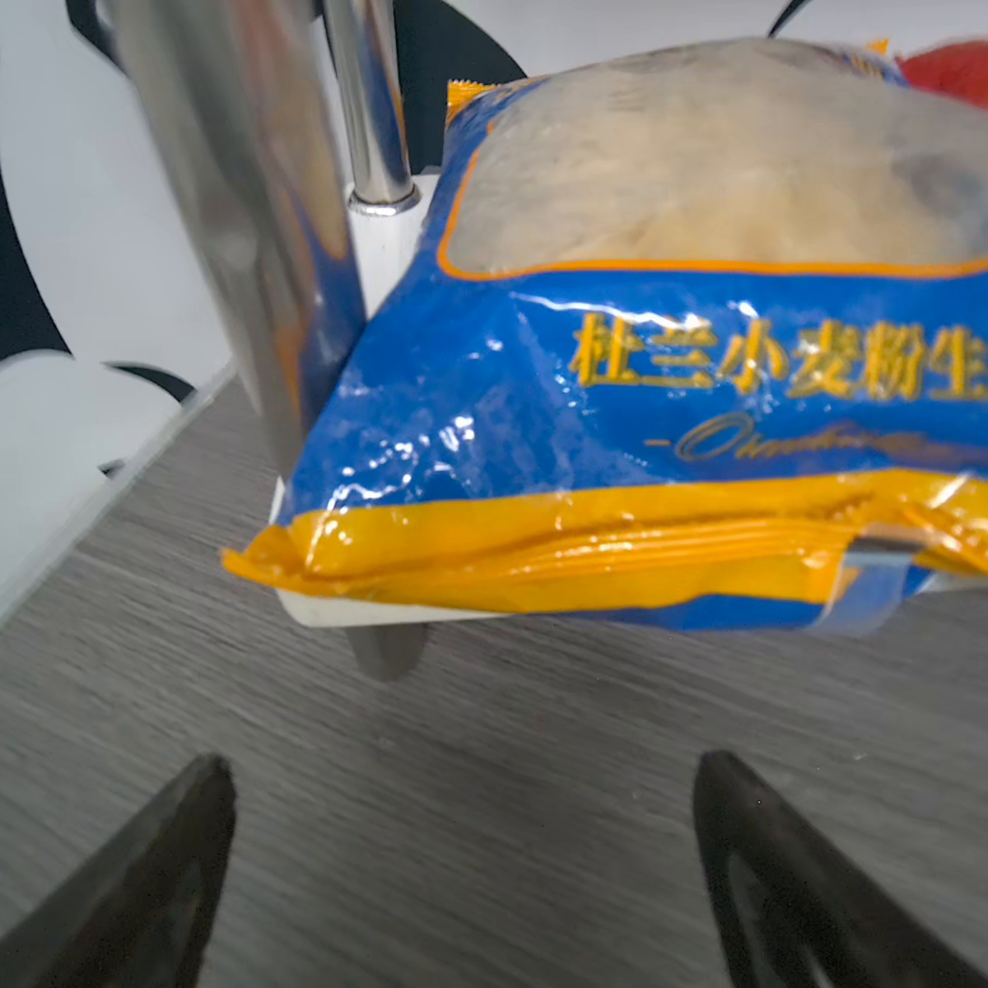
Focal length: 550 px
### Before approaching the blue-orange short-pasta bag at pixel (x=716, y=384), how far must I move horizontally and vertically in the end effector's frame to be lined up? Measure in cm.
The in-plane displacement from the gripper axis to the blue-orange short-pasta bag at pixel (x=716, y=384) amounts to 4.2 centimetres to the right and 6.0 centimetres up.

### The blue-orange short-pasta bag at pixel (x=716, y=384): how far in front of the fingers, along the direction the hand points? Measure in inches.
Around 0.9 inches to go.

